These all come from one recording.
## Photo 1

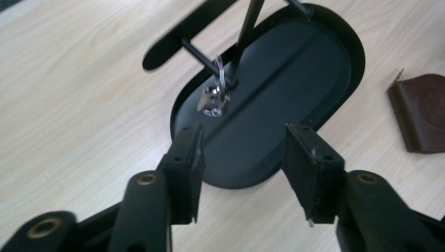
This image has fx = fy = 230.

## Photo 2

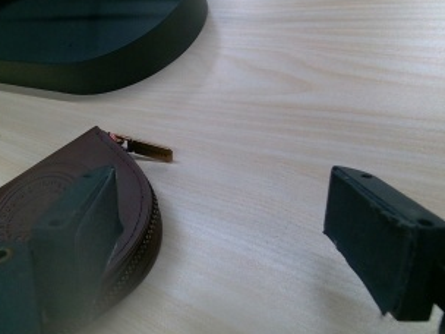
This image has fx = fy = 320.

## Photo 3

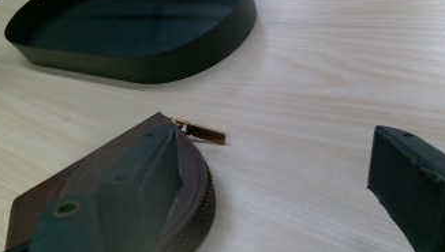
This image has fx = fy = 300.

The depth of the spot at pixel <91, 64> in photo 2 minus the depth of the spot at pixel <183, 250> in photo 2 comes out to 51 millimetres.
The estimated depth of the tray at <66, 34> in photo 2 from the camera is 280 millimetres.
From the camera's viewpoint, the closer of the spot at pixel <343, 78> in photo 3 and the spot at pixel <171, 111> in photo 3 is the spot at pixel <343, 78> in photo 3.
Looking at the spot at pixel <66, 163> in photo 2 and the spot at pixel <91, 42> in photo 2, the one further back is the spot at pixel <91, 42> in photo 2.
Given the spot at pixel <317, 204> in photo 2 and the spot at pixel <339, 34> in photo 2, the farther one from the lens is the spot at pixel <339, 34> in photo 2.
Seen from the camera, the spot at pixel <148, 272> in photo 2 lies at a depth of 146 millimetres.
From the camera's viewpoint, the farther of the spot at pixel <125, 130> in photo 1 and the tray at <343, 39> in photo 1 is the tray at <343, 39> in photo 1.
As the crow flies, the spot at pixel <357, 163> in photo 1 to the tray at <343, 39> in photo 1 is 181 millimetres.
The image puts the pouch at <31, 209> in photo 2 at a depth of 143 millimetres.
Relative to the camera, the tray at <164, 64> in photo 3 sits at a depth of 233 millimetres.
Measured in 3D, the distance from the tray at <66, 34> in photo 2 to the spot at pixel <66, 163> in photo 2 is 182 millimetres.
